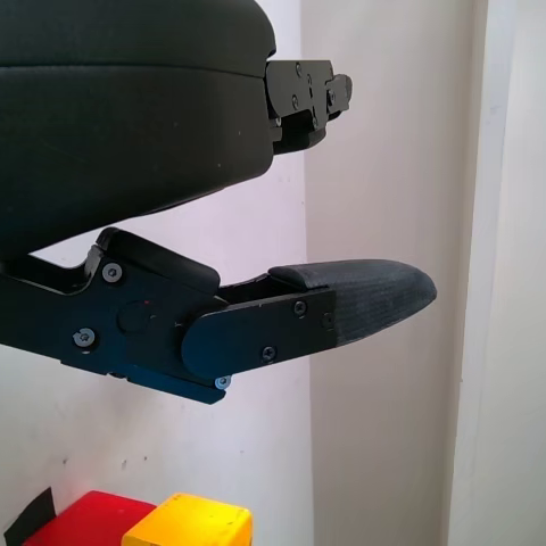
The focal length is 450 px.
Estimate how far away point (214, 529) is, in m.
0.20
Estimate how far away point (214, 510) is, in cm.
21.6
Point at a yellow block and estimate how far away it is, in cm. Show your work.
Position in the image: (188, 520)
Edges: (143, 519), (251, 519)
Size in the image = 251 - 143 = 108 px
True size ≈ 5.1 cm
Distance = focal length · true size / size in the image = 450 · 5.1 / 108 = 21.2 cm
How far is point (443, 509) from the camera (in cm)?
67.5
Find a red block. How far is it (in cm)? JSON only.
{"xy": [100, 518], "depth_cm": 21.4}
